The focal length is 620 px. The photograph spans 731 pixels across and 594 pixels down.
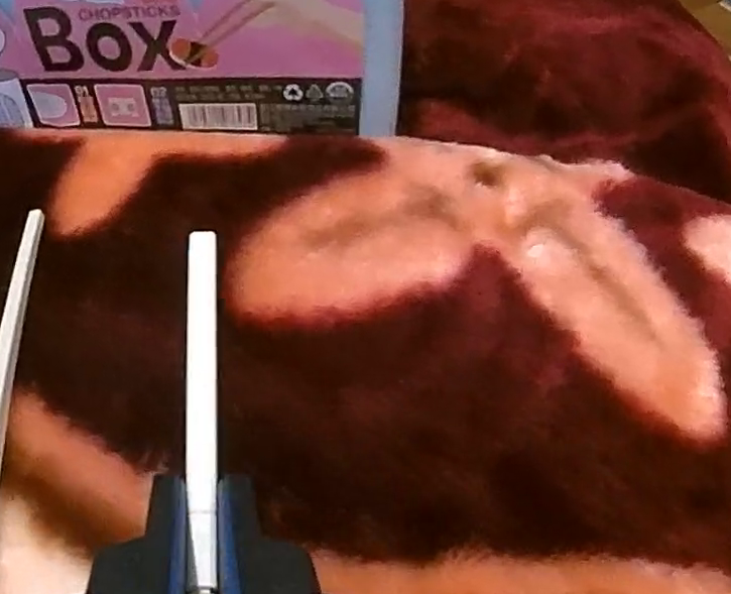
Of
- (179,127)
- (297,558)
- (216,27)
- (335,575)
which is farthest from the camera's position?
(179,127)

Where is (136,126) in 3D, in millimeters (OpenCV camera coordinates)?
(-79, -62, 203)

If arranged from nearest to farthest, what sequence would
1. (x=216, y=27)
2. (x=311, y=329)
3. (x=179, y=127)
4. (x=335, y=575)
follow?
(x=335, y=575), (x=311, y=329), (x=216, y=27), (x=179, y=127)

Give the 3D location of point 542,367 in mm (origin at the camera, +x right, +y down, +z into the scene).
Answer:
(45, 17, 149)

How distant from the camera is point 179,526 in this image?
0.096 meters

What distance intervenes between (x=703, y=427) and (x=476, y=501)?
0.068 m

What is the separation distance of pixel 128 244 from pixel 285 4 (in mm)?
85

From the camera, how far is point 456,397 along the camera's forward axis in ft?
0.467

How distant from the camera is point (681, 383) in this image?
14.9 centimetres

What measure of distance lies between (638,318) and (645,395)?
24 millimetres

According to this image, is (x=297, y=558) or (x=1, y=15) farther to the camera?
(x=1, y=15)

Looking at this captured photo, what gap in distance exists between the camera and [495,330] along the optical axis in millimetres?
155

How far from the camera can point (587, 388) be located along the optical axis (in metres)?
0.146

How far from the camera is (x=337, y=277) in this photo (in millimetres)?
162

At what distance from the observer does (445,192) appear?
0.184 metres

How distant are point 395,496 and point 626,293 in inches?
3.53

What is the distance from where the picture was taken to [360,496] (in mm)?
125

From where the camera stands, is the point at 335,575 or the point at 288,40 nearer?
the point at 335,575

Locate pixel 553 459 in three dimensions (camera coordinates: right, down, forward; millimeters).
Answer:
(44, 35, 134)

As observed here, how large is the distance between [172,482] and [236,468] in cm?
2.0

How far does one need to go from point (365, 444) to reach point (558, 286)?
7.1cm

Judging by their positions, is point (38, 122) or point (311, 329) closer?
point (311, 329)

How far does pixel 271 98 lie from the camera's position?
0.195 meters
